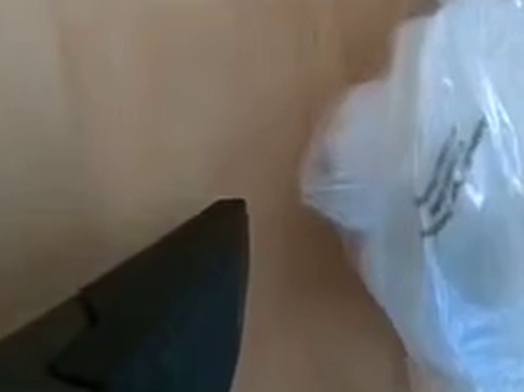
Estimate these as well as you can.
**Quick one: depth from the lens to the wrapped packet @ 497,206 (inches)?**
5.1 inches

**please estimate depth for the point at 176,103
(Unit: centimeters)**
11.3 centimeters

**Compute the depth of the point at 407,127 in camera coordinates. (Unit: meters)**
0.120 meters

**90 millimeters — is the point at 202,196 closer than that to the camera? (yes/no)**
No

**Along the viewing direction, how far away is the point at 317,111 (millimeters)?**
126 millimeters

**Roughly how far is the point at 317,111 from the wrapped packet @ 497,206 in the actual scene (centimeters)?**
3.6 centimeters

